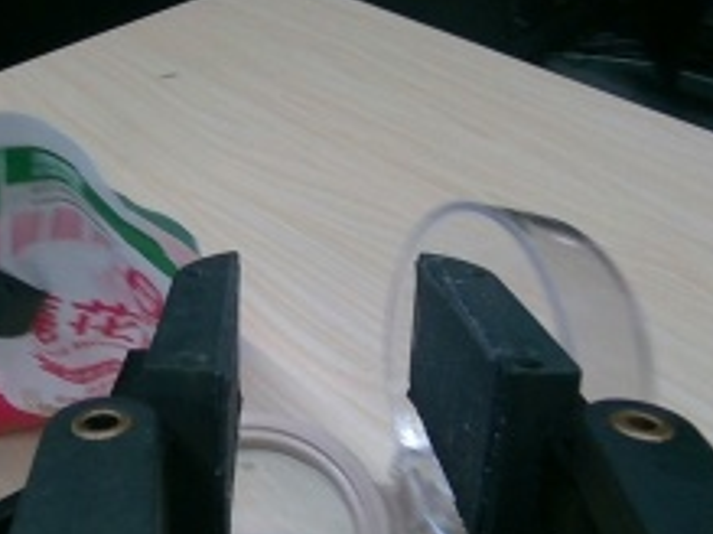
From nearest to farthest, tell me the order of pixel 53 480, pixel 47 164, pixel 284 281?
pixel 53 480
pixel 47 164
pixel 284 281

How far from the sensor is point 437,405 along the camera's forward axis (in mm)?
97

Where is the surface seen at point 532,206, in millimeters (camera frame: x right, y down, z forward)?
(106, -37, 451)

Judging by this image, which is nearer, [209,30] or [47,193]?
[47,193]

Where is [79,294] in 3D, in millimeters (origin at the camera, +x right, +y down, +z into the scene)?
(-97, 10, 238)

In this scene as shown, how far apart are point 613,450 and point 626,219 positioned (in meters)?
0.40

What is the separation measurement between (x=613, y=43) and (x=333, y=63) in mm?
1566

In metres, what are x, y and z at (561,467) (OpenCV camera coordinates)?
(0.021, 0.021, 0.078)

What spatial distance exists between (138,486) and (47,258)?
0.626 ft

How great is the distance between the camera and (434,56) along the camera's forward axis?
0.59 meters

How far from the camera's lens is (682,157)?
1.635 feet

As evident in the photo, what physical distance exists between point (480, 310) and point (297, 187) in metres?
0.37

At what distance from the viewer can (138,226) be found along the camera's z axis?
0.750 ft

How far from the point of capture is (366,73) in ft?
1.86

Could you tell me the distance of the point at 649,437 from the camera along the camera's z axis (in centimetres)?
7.2

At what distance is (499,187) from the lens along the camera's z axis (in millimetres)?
462

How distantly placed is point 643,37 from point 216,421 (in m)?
1.93

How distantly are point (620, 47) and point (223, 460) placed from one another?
206.0cm

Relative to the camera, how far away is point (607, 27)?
1923 mm

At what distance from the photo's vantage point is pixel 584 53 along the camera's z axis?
6.469 ft

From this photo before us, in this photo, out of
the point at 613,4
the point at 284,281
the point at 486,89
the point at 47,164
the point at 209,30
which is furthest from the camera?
the point at 613,4

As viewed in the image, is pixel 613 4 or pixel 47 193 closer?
pixel 47 193

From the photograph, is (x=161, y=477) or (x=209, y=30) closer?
(x=161, y=477)
